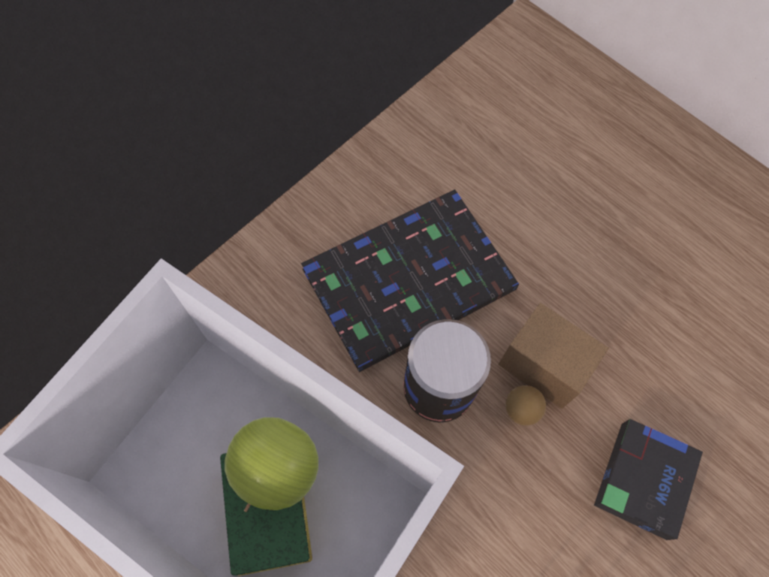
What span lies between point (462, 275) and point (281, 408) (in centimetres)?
23.8

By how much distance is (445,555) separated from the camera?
64.4 centimetres

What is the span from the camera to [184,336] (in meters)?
0.666

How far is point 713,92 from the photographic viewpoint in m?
0.801

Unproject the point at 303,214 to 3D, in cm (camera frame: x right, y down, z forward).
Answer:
(-9.4, -8.5, 78.2)

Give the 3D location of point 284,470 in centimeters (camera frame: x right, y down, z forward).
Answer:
(-8.1, 14.8, 55.2)

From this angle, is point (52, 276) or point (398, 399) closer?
point (398, 399)

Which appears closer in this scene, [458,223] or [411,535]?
[411,535]

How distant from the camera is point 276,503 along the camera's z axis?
1.839ft

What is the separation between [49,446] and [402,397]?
0.328m

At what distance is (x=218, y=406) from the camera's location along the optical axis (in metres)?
0.692

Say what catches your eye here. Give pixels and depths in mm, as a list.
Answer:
- can [445,370]: 600 mm
- ball [526,405]: 661 mm

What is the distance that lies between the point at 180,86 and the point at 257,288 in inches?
41.94

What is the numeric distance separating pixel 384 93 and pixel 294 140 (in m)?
0.248

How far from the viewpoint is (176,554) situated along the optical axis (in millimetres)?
624

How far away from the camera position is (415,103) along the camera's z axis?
84.5 cm

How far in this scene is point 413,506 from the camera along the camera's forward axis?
25.89 inches

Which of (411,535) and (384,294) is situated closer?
(411,535)
